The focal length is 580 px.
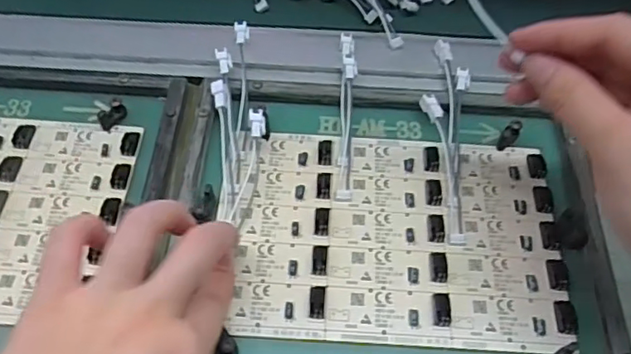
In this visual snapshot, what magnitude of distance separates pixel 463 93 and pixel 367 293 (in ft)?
0.483

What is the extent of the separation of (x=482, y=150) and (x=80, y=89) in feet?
0.854

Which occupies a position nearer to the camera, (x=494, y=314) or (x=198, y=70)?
(x=494, y=314)

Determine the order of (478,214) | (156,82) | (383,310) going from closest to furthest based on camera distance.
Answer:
(383,310), (478,214), (156,82)

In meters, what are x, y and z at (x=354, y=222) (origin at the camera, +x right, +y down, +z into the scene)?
(0.022, 0.026, 0.330)

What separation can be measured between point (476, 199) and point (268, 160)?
127mm

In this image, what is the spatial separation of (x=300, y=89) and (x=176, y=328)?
0.633 feet

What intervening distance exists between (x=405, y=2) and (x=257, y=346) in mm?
263

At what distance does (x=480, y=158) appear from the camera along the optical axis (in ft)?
1.167

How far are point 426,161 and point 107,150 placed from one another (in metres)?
0.194

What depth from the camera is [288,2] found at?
42.2 centimetres

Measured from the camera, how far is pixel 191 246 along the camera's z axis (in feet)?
0.822

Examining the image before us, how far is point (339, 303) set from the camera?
30.4 centimetres

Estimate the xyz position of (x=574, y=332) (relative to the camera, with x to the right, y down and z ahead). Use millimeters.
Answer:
(133, 80, 295)

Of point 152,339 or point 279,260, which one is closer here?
point 152,339

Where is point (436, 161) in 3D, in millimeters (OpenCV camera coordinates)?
(73, -10, 349)

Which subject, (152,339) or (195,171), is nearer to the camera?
(152,339)

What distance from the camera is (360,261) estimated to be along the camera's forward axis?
31.7 cm

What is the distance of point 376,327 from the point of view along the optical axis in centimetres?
29.7

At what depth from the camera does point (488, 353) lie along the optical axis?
0.294 meters

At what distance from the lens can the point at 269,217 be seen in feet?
1.084

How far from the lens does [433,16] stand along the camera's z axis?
0.412 meters

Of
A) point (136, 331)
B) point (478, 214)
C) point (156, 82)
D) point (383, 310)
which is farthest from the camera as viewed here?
point (156, 82)
